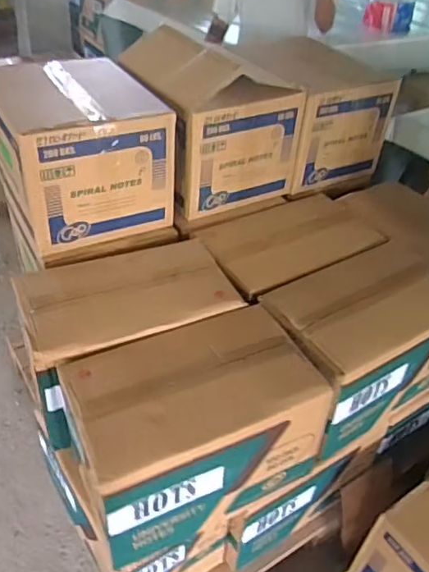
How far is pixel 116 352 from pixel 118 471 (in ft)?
0.82

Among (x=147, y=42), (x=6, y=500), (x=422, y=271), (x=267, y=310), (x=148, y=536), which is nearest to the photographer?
(x=148, y=536)

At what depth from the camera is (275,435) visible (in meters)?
1.06

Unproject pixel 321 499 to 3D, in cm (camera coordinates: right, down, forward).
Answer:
(31.0, 61.6, 154.4)

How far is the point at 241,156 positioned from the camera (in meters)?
1.52

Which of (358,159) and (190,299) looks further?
(358,159)

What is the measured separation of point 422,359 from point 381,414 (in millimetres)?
193

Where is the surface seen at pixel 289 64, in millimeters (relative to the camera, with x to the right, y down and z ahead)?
(316, -927, 2218)

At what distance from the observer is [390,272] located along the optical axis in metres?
1.44

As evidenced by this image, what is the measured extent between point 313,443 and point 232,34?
6.785 ft

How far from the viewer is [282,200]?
1.71m

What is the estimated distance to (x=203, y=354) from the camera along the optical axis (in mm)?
1125

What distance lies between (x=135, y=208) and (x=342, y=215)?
654 mm

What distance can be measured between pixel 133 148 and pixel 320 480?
99.6 cm

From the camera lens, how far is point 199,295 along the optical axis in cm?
131.6

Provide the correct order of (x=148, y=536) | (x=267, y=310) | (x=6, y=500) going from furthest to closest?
(x=6, y=500), (x=267, y=310), (x=148, y=536)

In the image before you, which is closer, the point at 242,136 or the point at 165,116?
the point at 165,116

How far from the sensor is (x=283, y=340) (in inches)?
44.78

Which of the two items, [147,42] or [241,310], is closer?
[241,310]

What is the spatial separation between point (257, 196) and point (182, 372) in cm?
76.0

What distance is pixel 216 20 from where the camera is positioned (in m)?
2.52

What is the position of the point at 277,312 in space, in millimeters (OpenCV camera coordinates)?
(147, 61, 1242)

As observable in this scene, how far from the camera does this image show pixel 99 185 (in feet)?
4.30
